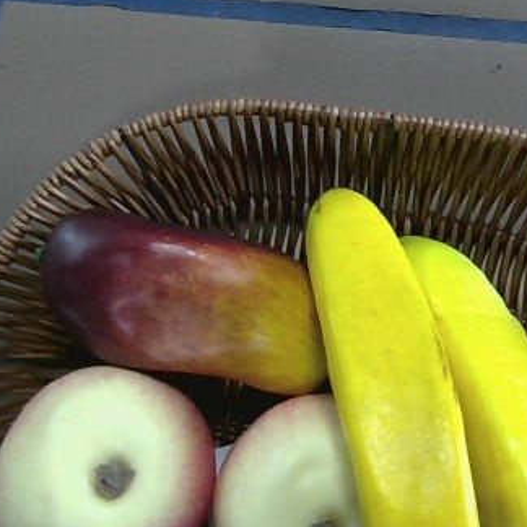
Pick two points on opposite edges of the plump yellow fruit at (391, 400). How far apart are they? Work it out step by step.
Physical size: about 3.5 cm
Opposite edges: (340, 410), (452, 389)
Size in pixels = sqrt((452 - 340)^2 + (410 - 389)^2) = 114 px
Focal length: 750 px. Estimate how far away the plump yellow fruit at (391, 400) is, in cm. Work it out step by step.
Depth = focal length * physical size / size in pixels = 750 * 3.5 / 114 = 23.0 cm
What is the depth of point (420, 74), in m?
0.337
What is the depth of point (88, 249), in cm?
28.7
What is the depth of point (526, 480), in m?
0.220
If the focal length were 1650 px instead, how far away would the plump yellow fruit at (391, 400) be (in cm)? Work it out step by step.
Depth = focal length * physical size / size in pixels = 1650 * 3.5 / 114 = 50.7 cm
